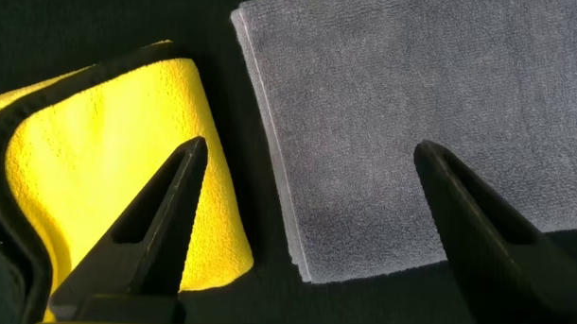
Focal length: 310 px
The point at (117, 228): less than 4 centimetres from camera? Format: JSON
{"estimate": false}
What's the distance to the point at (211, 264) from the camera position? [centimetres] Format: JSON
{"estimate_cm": 17.0}
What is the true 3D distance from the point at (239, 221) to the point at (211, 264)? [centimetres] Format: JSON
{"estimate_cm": 2.9}
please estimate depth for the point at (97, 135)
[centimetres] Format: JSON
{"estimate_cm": 15.9}
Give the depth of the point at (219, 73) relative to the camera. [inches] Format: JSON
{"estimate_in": 7.7}
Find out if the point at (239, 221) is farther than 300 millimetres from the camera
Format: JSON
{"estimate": false}
